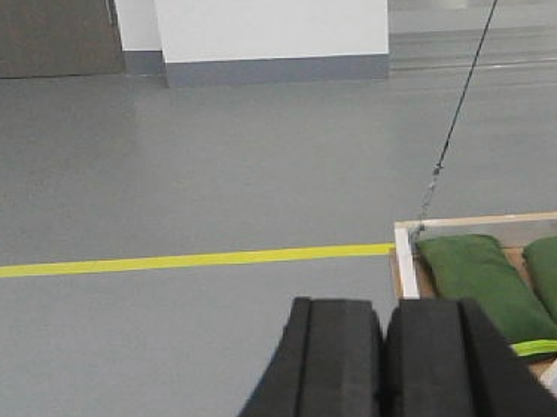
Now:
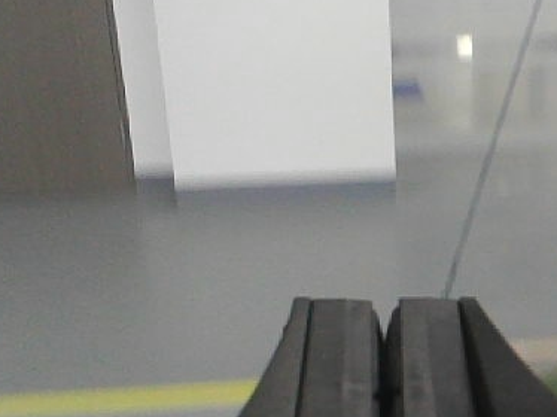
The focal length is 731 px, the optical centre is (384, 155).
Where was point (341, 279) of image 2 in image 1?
[335, 156]
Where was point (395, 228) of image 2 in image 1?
[388, 108]
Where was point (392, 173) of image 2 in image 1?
[386, 53]
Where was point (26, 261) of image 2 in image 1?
[19, 138]
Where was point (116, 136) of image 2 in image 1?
[103, 13]
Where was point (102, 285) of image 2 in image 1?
[97, 161]
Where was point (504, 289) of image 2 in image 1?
[495, 166]
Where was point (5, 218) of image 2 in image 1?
out of view
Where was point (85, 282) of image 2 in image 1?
[80, 158]
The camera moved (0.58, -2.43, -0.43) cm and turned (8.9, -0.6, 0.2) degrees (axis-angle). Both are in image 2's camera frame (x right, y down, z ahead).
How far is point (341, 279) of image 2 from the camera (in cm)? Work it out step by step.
Same point in image 1: (335, 156)
Lens distortion: small
Without the rotation = (335, 156) rotated by (-8.9, 0.6, -0.2) degrees = (342, 271)
Disparity in y = 271 - 279 = -8 px, too small to triangulate
Depth ≈ 241.2 cm
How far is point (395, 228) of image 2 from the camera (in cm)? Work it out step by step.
Same point in image 1: (388, 108)
Lens distortion: small
Without the rotation = (388, 108) rotated by (-8.9, 0.6, -0.2) degrees = (396, 222)
Disparity in y = 222 - 228 = -6 px, too small to triangulate
Depth ≈ 281.9 cm
